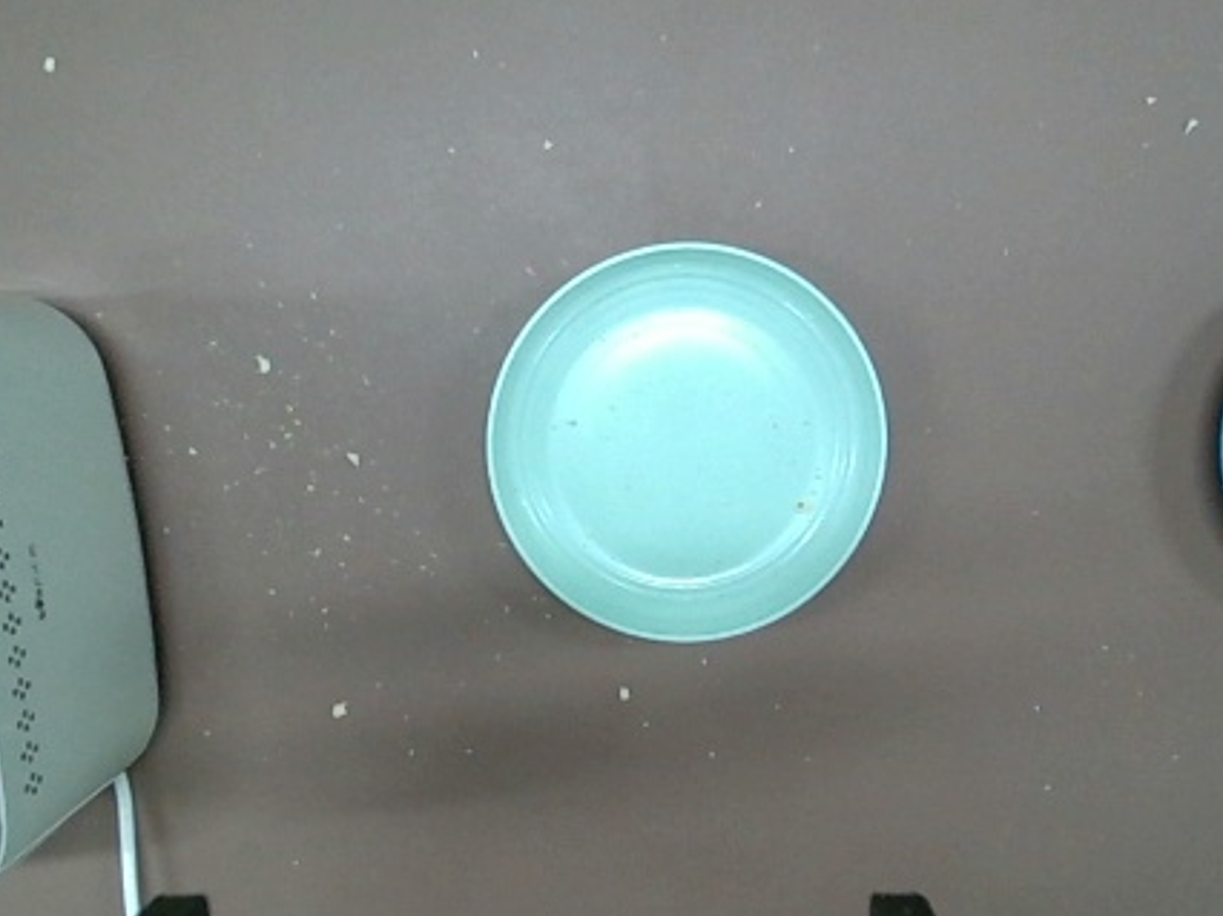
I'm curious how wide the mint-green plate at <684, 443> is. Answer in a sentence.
The physical width of the mint-green plate at <684, 443> comes out to 7.8 in.
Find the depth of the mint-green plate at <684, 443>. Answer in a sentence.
In this image, the depth of the mint-green plate at <684, 443> is roughly 22.4 in.
